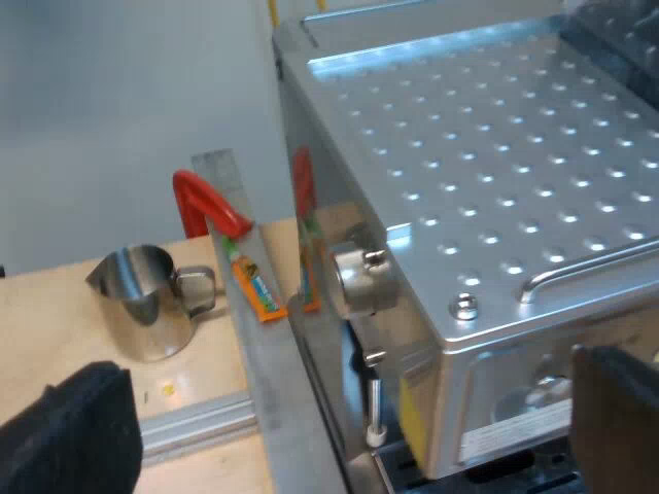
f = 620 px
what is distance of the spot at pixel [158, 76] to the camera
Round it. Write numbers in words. one hundred twelve centimetres
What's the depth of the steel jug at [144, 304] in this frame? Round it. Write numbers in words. fifty-six centimetres
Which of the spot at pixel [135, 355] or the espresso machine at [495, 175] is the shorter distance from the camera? the espresso machine at [495, 175]
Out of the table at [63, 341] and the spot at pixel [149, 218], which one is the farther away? the spot at pixel [149, 218]
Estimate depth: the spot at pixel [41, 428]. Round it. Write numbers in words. nine centimetres
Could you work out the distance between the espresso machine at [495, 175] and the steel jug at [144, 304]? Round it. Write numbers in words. thirty-eight centimetres
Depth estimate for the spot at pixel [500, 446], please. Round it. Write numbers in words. twenty-seven centimetres
